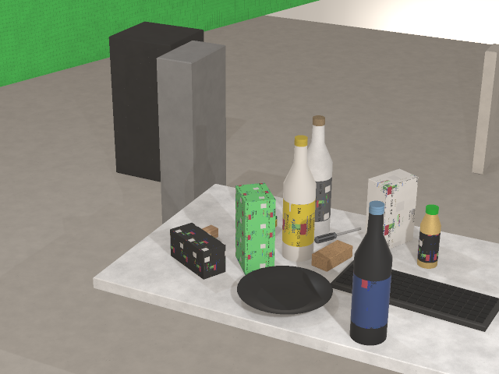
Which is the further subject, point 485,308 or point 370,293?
point 485,308

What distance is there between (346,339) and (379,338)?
0.068 m

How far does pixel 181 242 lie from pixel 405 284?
1.712 feet

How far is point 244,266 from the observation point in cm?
220.8

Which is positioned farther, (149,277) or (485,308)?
(149,277)

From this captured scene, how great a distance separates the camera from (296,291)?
214.1 cm

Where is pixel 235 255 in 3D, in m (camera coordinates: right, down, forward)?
(-0.035, 0.165, 2.297)

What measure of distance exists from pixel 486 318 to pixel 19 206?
2.523 metres

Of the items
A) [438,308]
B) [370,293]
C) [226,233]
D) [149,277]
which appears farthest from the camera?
[226,233]

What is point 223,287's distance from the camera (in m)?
2.163

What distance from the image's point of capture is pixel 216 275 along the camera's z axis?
221.1cm

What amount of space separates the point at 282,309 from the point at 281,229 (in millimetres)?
390

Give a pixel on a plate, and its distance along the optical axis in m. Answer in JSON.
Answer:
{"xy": [284, 290], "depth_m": 2.144}

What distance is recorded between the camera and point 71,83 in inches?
219.43

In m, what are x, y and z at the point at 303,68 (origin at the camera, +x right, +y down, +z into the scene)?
(0.332, -0.728, 5.877)

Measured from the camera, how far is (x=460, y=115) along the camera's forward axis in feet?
16.806

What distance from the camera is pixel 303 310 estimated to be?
6.713ft

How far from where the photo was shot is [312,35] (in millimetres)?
6560
